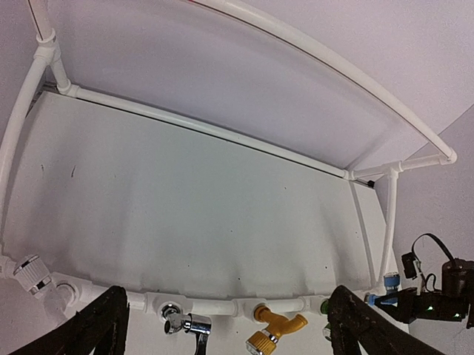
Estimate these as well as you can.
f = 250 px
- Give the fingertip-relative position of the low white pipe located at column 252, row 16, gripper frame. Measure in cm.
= right by 2.4, then up by 14.0, then forward by 23.5
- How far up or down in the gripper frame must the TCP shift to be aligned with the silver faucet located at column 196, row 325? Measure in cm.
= down by 21.5
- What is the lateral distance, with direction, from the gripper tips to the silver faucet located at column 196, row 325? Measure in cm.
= left by 4.5
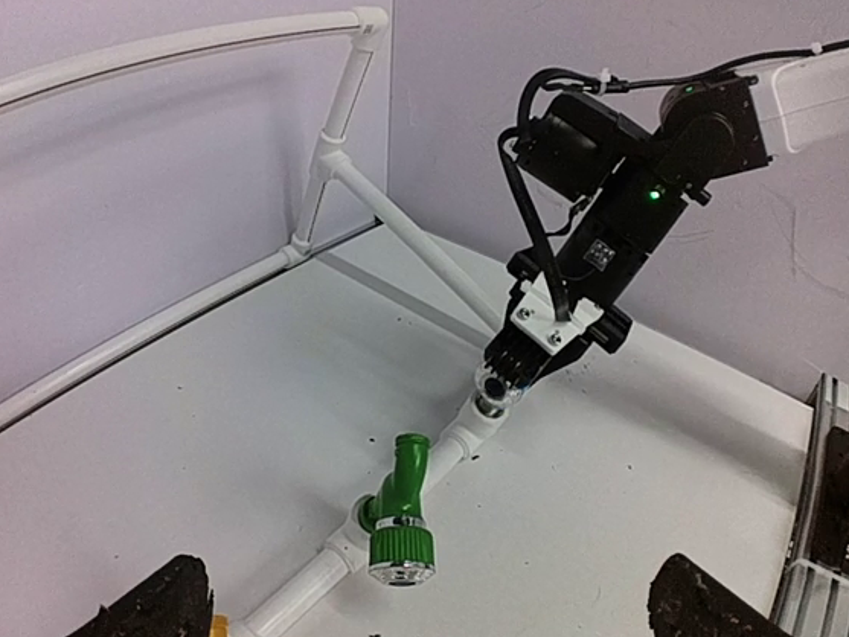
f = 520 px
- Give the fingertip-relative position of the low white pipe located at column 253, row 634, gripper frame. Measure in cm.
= left by 12.3, then down by 22.8, then forward by 11.2
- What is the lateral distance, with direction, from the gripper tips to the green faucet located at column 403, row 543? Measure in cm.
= left by 1.8
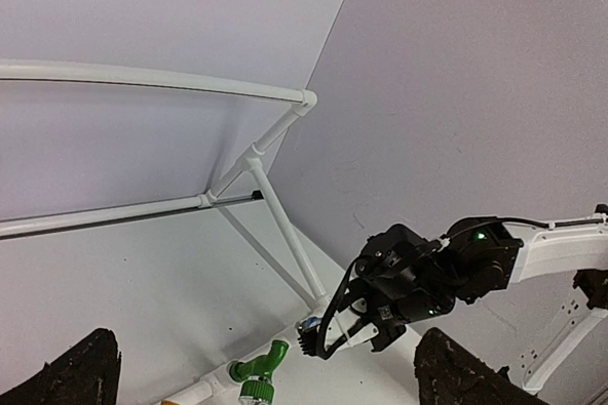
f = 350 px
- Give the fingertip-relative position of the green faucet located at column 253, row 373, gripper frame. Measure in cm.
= left by 2.1, then down by 27.8, then forward by 16.3
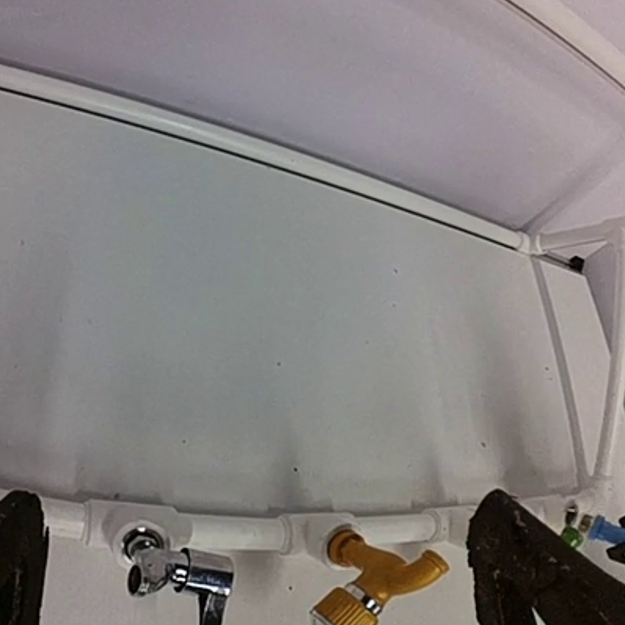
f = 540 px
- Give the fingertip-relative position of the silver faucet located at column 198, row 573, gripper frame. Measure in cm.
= left by 3.8, then down by 19.7, then forward by 10.1
